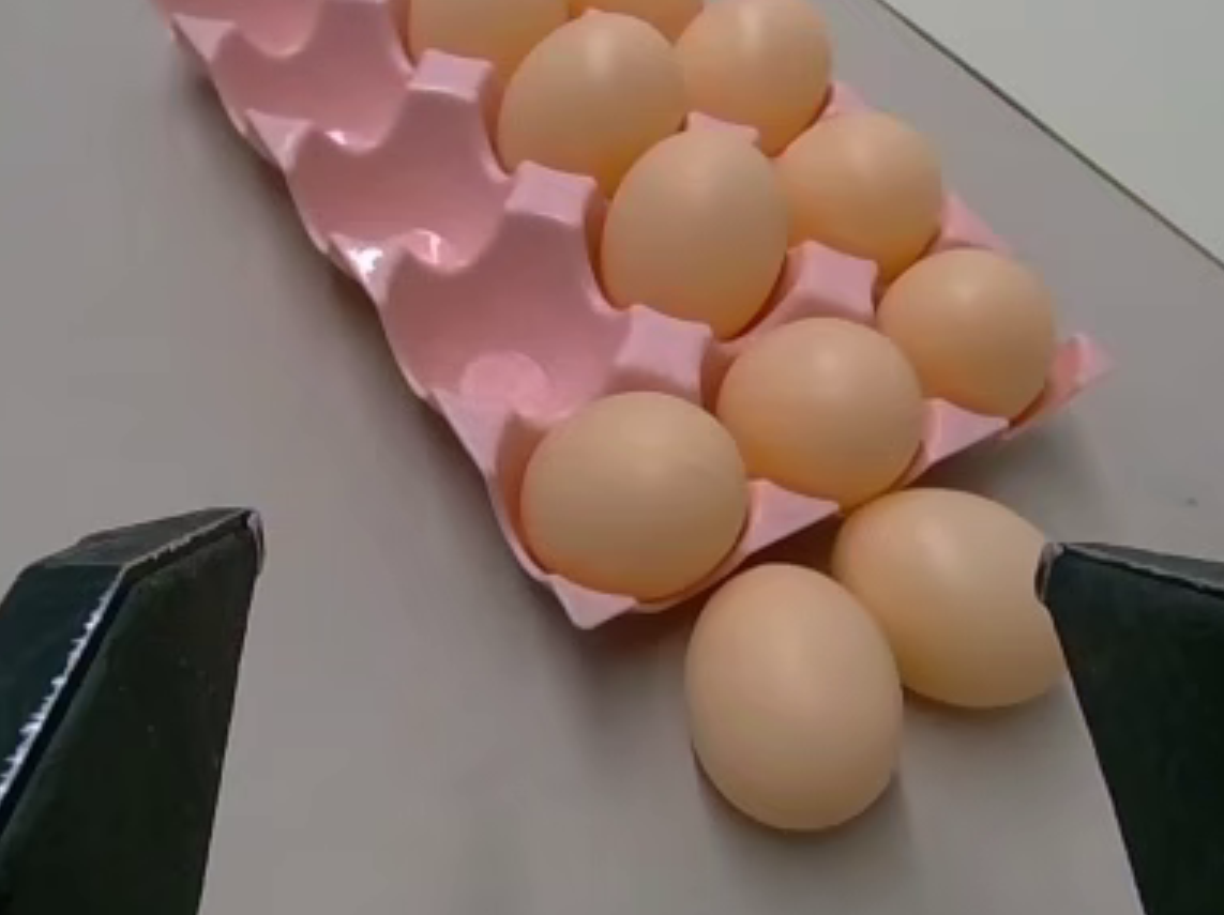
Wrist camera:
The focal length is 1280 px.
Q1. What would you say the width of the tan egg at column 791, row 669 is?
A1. about 0.036 meters

